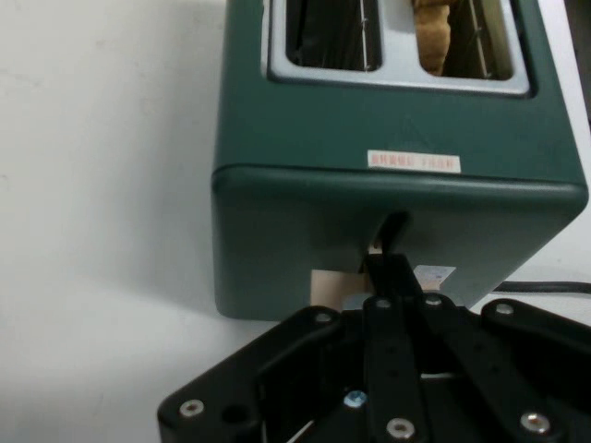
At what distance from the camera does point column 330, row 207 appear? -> 7.5 in.
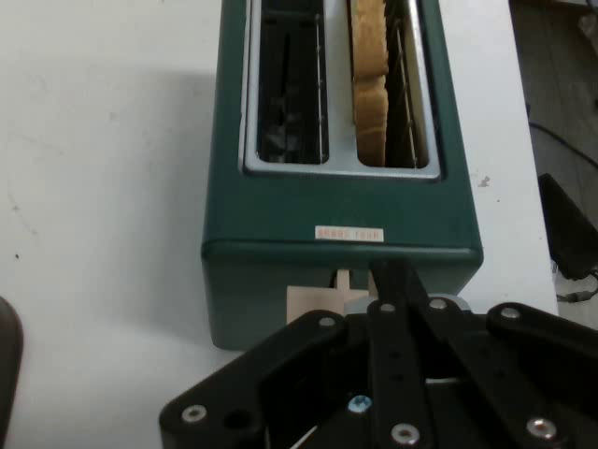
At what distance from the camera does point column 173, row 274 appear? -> 16.7 in.
